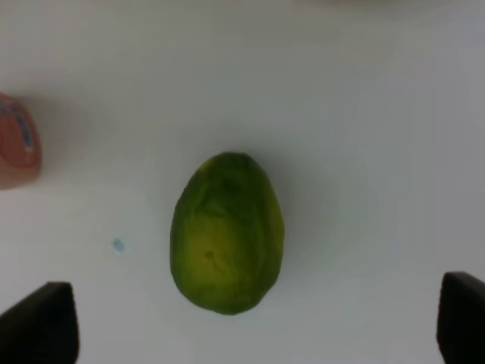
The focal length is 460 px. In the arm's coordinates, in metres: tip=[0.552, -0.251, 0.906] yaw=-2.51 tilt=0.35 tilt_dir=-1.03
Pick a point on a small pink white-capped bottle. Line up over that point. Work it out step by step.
Small pink white-capped bottle: pixel (14, 143)
Going straight down, the gripper lands at: (234, 234)
Gap right in the picture: about -0.116 m
Gap up in the picture: about 0.044 m
Picture right, in the arm's axes = (cos(yaw), sin(yaw)) = (cos(-2.51), sin(-2.51)) = (-0.807, -0.590)
Picture up, in the arm's axes = (-sin(yaw), cos(yaw)) = (0.590, -0.807)
Move = gap right * picture right + gap up * picture up = -0.116 * (-0.807, -0.590) + 0.044 * (0.590, -0.807) = (0.120, 0.033) m
Target = tip + move = (0.552, -0.251) + (0.120, 0.033) = (0.672, -0.218) m
Distance to move = sqrt(0.120^2 + 0.033^2) = 0.124 m
Lined up to begin with (within 0.02 m)? 0.124 >= 0.02, so no
